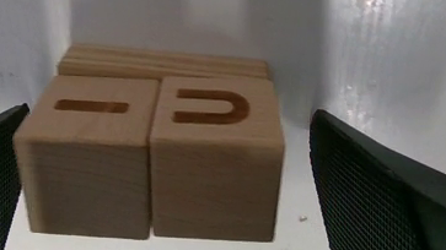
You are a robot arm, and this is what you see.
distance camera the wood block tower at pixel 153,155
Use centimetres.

10.6

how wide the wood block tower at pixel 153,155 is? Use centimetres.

5.9

